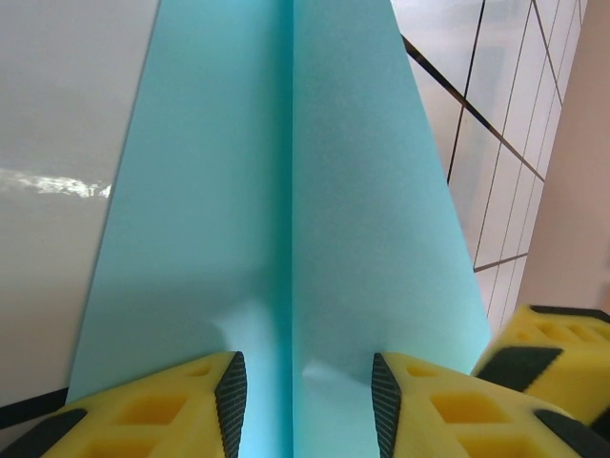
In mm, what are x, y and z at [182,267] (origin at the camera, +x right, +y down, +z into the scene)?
(-26, 8, 81)

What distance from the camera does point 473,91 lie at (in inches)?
8.03

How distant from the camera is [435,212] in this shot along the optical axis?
0.342ft

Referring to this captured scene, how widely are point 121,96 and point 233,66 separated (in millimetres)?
26

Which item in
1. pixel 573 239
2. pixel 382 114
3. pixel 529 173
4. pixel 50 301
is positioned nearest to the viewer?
pixel 50 301

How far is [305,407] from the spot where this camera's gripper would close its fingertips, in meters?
0.024

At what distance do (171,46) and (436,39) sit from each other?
126mm

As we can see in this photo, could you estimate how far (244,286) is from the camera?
0.096 metres

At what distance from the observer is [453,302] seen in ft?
0.365

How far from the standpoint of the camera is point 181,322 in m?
0.084

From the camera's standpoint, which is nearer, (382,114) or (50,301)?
(50,301)

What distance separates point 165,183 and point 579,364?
0.130 metres

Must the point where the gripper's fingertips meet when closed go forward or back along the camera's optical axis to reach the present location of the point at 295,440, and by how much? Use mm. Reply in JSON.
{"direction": "forward", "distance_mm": 23}

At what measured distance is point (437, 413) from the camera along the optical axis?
6.2 cm

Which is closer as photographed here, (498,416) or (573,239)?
(498,416)

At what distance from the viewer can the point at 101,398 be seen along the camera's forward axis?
6.7 cm

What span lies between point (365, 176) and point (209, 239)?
0.043 meters

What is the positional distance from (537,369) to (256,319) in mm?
87

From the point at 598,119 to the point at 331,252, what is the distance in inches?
24.71

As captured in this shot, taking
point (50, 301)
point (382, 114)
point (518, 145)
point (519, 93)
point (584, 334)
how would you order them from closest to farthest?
point (50, 301), point (382, 114), point (584, 334), point (519, 93), point (518, 145)

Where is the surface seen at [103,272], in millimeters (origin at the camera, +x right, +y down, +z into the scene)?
(-36, 7, 68)

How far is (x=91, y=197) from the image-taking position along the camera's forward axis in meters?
0.064

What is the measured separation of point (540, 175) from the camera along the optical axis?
0.464 meters

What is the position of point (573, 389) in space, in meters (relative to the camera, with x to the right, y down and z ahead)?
(0.086, 0.050, 0.119)

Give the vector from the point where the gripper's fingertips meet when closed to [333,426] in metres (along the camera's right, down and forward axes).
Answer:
(0.007, 0.023, 0.015)

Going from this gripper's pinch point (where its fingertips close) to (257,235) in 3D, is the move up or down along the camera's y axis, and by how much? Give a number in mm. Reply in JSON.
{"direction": "up", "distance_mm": 33}

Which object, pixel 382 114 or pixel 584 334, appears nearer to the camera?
pixel 382 114
